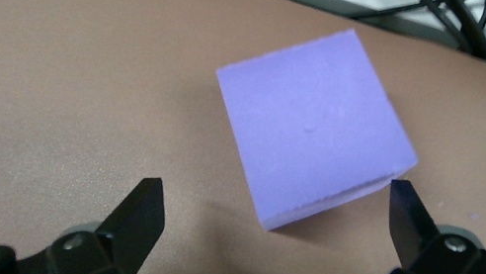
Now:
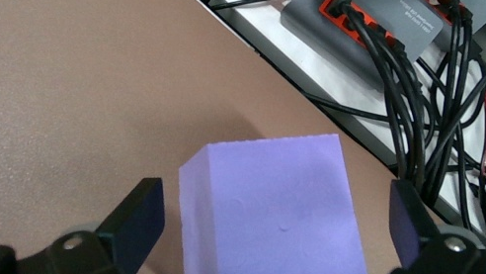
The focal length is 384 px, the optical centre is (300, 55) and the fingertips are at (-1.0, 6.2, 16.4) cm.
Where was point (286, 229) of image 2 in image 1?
[311, 129]
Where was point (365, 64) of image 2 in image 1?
out of view
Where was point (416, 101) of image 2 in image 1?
out of view
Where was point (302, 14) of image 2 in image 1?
out of view
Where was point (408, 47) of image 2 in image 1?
out of view
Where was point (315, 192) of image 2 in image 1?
[338, 89]
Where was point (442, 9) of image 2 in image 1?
out of view
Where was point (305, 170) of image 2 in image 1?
[323, 71]
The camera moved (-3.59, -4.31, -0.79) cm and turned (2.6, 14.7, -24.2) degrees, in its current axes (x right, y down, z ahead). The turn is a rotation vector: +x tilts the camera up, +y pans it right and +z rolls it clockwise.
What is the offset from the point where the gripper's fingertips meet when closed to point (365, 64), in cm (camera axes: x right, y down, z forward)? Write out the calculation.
In image 1: out of view, so can't triangulate
Depth by eye ≈ 26.9 cm
Right of the camera = (x - centre x) · depth / focal length = (365 - 300) · 26.9 / 384 = 4.6 cm
Down from the camera = (y - centre y) · depth / focal length = (64 - 55) · 26.9 / 384 = 0.6 cm
From the fingertips = (right, down, depth) - fingertips = (4.6, 0.6, 26.9) - (-1.0, 6.2, 16.4) = (5.6, -5.6, 10.5) cm
Between the fingers? no
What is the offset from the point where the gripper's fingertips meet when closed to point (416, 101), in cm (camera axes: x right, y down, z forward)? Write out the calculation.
In image 1: out of view, so can't triangulate
Depth by eye ≈ 21.3 cm
Right of the camera = (x - centre x) · depth / focal length = (416 - 300) · 21.3 / 384 = 6.4 cm
Down from the camera = (y - centre y) · depth / focal length = (101 - 55) · 21.3 / 384 = 2.6 cm
From the fingertips = (right, down, depth) - fingertips = (6.4, 2.6, 21.3) - (-1.0, 6.2, 16.4) = (7.4, -3.6, 4.9) cm
Between the fingers? no
